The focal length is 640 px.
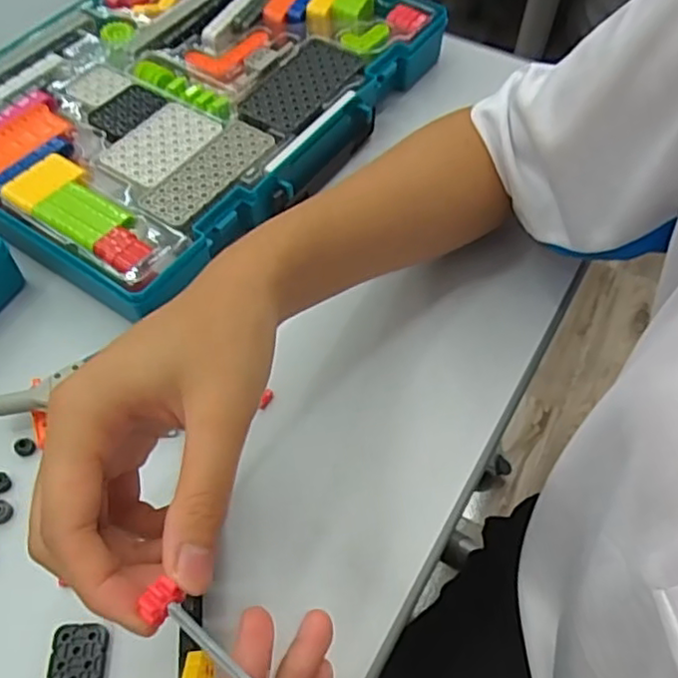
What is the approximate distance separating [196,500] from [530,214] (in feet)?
0.858

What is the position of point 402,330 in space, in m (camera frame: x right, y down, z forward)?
(0.040, -0.005, 0.408)

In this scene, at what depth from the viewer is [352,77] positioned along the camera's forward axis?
48.7 centimetres

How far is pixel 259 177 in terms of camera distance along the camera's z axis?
1.430ft

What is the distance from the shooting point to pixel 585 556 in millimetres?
287

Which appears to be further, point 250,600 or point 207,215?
point 207,215

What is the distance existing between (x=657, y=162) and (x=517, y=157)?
95 mm

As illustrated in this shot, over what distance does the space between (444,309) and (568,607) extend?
0.193m

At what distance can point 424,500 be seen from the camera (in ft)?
1.125

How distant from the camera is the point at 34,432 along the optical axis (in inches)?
14.22

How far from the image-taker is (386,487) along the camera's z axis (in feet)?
1.141

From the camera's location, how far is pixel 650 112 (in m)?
0.282

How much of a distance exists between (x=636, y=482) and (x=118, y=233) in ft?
1.035

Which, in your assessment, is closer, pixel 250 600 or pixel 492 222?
pixel 250 600

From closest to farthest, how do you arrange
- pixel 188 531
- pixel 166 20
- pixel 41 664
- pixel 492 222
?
pixel 188 531 → pixel 41 664 → pixel 492 222 → pixel 166 20

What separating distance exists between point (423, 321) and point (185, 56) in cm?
28.1

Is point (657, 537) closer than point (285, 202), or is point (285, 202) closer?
point (657, 537)

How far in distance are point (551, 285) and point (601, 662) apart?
236 mm

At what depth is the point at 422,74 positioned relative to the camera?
0.554 m

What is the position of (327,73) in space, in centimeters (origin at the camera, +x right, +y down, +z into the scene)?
(-0.9, -19.7, 48.8)

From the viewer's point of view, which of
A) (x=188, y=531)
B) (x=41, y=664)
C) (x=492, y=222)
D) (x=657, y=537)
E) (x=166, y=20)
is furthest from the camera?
(x=166, y=20)

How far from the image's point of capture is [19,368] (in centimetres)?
39.1

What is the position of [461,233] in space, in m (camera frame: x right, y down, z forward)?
(0.074, -0.063, 0.392)
